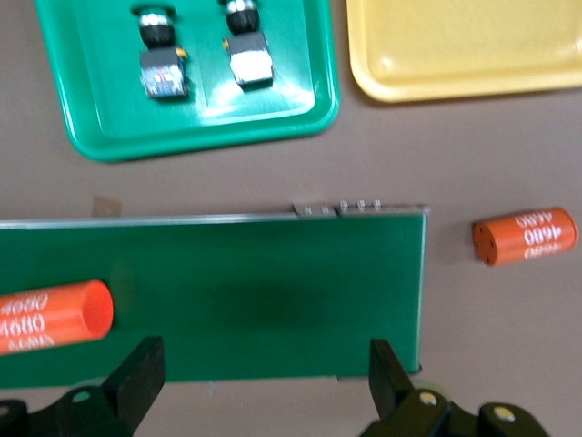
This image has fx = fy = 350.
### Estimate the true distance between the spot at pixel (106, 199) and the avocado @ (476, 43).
There isn't an avocado in this view.

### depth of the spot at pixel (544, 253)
About 35.1 centimeters

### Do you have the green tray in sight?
Yep

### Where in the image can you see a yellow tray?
(464, 55)

